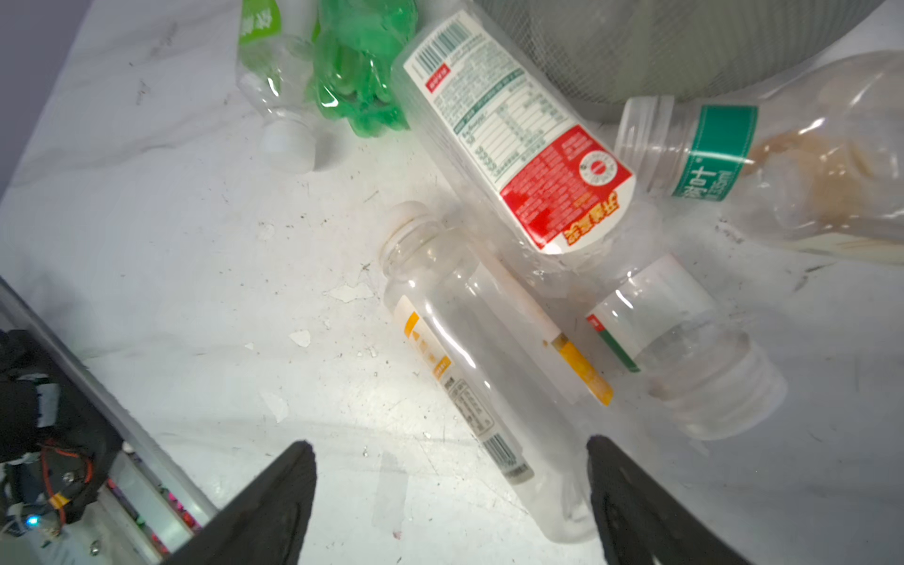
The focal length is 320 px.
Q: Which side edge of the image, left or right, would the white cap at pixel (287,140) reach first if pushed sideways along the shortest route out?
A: left
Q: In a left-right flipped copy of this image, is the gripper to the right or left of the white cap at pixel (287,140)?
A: left
